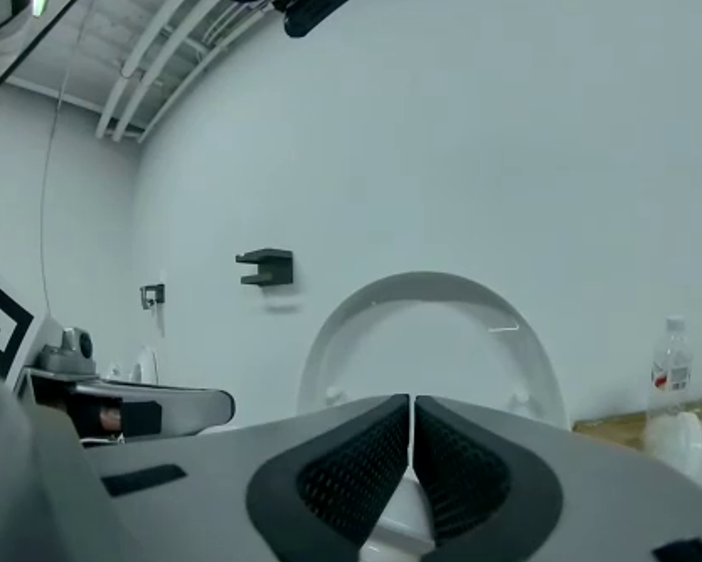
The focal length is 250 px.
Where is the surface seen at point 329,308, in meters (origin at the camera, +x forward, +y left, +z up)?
(0.703, 0.061, -0.075)

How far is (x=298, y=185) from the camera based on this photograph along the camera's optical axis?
79.3cm

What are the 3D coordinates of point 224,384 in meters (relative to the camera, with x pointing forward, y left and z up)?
(1.013, 0.536, -0.420)

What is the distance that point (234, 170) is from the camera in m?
1.023

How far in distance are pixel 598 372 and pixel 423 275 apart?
41.7cm

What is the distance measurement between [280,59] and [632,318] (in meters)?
1.542

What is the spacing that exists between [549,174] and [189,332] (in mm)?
1518

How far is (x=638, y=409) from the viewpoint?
264 millimetres

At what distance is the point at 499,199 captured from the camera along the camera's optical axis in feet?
1.490

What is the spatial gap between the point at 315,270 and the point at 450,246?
0.384 meters

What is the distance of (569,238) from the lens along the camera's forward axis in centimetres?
36.9

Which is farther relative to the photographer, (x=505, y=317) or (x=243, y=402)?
(x=243, y=402)

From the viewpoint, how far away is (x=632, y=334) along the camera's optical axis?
28.8cm

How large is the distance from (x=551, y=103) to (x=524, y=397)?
613 mm

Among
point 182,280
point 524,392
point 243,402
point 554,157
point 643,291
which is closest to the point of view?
point 524,392

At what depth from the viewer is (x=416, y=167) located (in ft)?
1.864

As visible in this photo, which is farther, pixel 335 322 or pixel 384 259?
pixel 384 259

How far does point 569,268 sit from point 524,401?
307mm

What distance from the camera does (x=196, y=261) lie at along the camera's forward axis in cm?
117.2

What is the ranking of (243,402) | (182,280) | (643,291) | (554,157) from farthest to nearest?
(182,280) > (243,402) > (554,157) > (643,291)

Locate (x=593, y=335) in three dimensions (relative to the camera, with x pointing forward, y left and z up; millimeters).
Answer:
(335, -450, -111)

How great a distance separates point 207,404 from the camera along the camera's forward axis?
0.554 ft

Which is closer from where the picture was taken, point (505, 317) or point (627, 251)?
point (505, 317)
